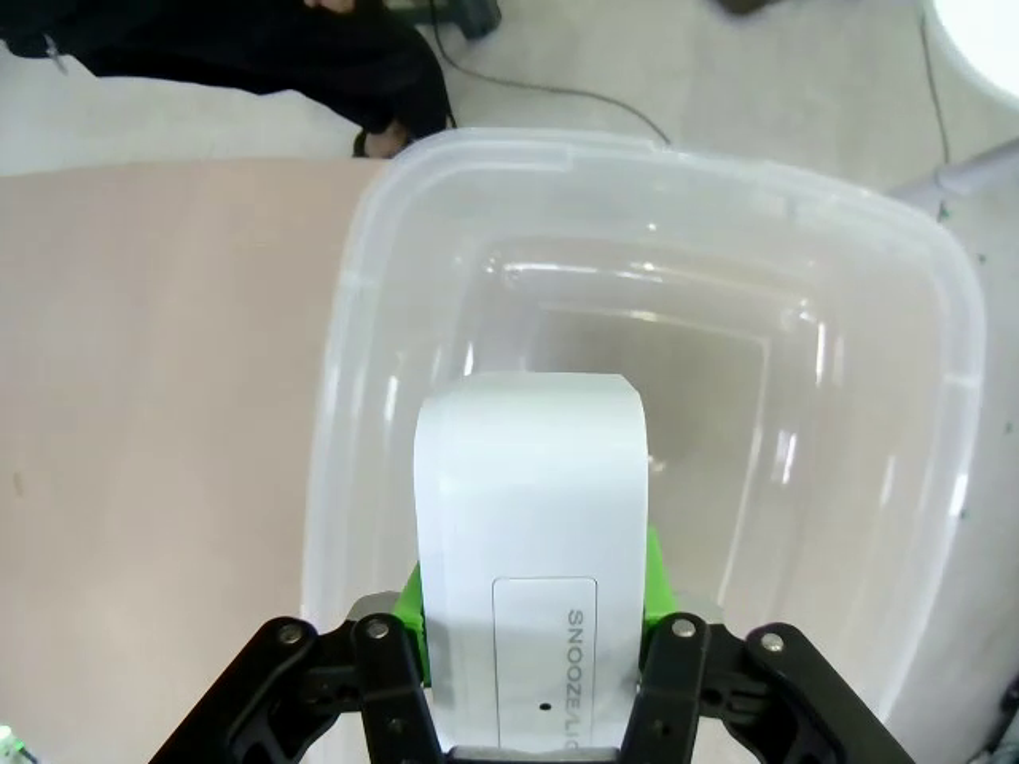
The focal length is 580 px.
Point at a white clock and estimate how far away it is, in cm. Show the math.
Position in the image: (529, 527)
Endpoints: (421, 562), (645, 562)
Apparent size = 645 − 421 = 224 px
Real size ≈ 4.3 cm
Distance = focal length × real size ÷ apparent size = 580 × 4.3 ÷ 224 = 11.1 cm
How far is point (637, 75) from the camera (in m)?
1.083
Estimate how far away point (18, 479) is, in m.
0.328
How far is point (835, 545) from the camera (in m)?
0.249
